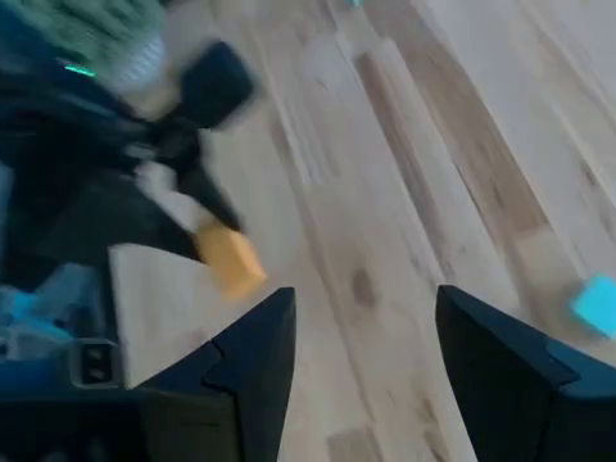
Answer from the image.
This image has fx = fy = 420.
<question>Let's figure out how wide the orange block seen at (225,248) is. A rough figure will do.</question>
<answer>Approximately 0.03 metres.</answer>
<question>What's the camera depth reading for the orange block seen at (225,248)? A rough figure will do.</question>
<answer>Approximately 0.28 metres.</answer>
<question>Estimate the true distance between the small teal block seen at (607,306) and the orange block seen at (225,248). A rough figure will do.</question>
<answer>Approximately 0.25 metres.</answer>
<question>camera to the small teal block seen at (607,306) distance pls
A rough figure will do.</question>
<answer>Approximately 0.26 metres.</answer>
